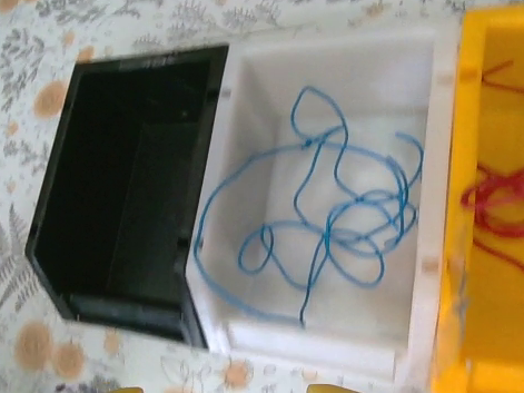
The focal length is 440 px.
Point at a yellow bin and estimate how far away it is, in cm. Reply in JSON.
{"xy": [507, 277], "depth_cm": 23.5}
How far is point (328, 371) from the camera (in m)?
0.23
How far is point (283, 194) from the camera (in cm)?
30.1
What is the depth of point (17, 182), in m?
0.42
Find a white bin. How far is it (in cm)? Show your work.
Pixel: (388, 79)
Opposite edges: (307, 363), (331, 36)
Size in pixels = sqrt((331 - 307)^2 + (363 - 36)^2) = 328 px
Actual size: about 17.5 cm
Depth = focal length * actual size / size in pixels = 440 * 17.5 / 328 = 23.5 cm
